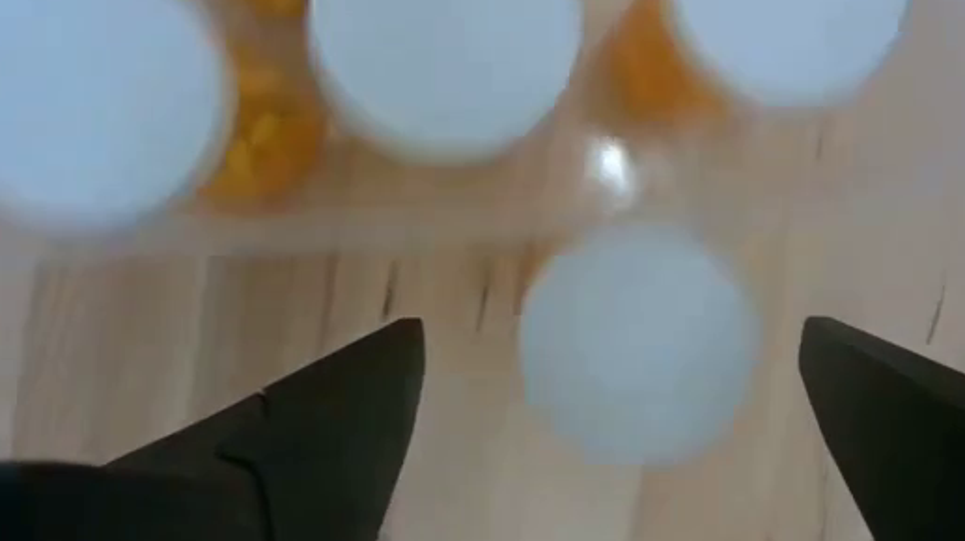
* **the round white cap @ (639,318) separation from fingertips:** 0.6 centimetres
